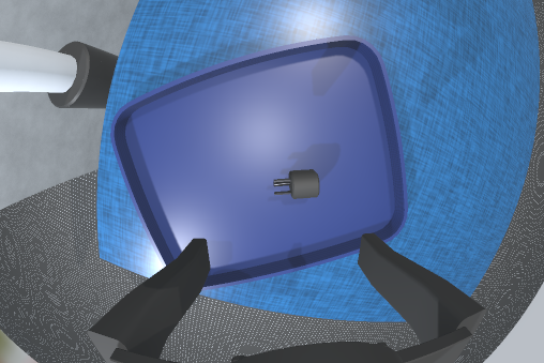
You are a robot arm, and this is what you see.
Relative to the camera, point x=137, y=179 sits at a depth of 9.4 inches.
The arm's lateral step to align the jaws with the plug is 0.7 inches right.
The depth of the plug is 8.2 inches.
